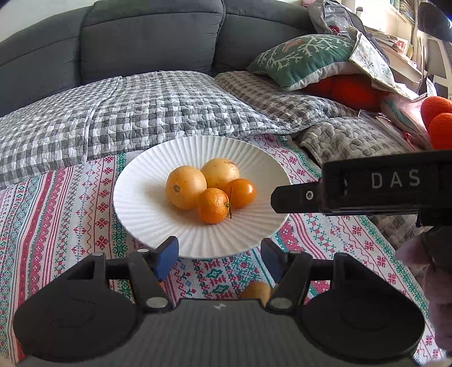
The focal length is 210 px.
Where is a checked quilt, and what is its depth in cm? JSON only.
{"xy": [141, 113], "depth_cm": 35.6}
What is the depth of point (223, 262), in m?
0.21
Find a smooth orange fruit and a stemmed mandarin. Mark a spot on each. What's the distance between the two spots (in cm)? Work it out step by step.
Smooth orange fruit: at (241, 192), depth ≈ 23.5 cm
Stemmed mandarin: at (212, 206), depth ≈ 21.8 cm
Offset across the image ≈ 3.5 cm
Depth offset = 23.5 − 21.8 = 1.7 cm
Total distance = √(offset across the image² + depth offset²) = √(3.5² + 1.7²) = 3.9 cm
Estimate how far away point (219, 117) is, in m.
0.38
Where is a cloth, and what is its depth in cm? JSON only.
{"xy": [71, 226], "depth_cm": 21.9}
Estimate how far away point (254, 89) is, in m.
0.55
